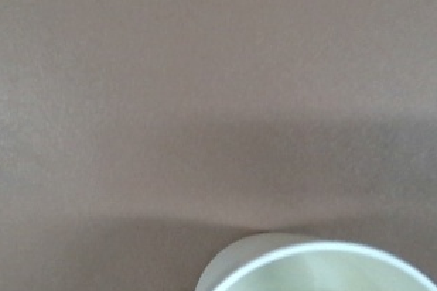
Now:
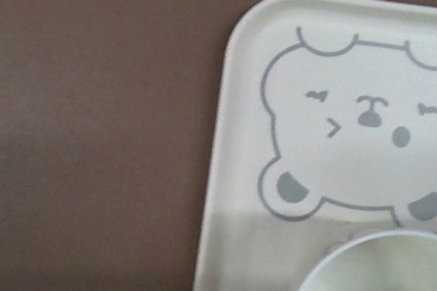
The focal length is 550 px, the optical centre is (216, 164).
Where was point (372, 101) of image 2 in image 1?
out of view
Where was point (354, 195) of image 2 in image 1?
out of view
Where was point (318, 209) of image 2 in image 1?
out of view
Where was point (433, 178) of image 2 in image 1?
out of view
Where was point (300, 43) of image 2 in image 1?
out of view
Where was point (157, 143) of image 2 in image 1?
out of view
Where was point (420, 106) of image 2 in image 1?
out of view
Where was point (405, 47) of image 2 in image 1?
out of view
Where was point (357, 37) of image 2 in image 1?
out of view
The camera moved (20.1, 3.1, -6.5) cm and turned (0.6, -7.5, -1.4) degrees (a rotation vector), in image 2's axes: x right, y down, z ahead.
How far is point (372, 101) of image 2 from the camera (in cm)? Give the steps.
Same point in image 1: out of view, so can't triangulate
Depth by eye: about 25.4 cm
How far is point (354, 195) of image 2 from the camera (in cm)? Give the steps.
Same point in image 1: out of view, so can't triangulate
Depth by eye: about 25.6 cm
